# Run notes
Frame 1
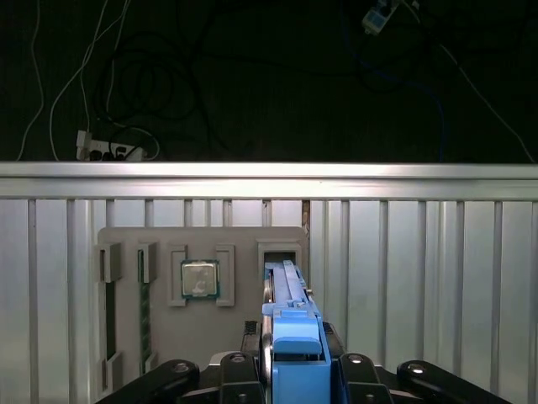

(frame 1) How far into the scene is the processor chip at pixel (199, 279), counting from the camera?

31.7cm

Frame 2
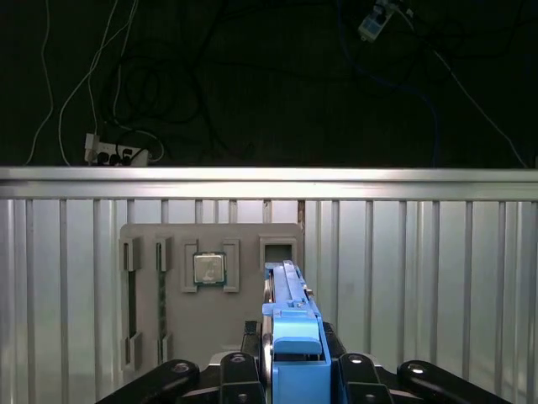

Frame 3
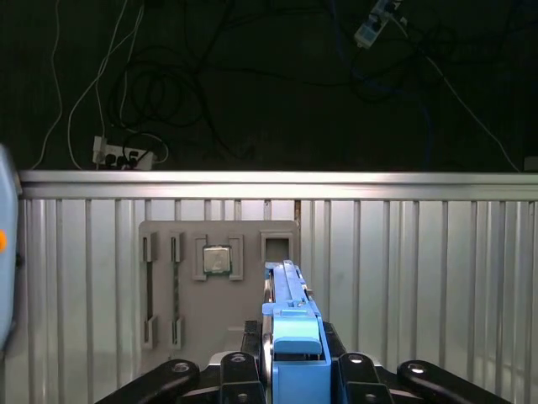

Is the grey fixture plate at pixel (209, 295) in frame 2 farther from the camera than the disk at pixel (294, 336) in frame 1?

yes

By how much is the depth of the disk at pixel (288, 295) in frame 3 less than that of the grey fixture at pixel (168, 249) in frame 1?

16.0cm

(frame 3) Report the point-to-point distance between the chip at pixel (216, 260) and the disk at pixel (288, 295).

27.1cm

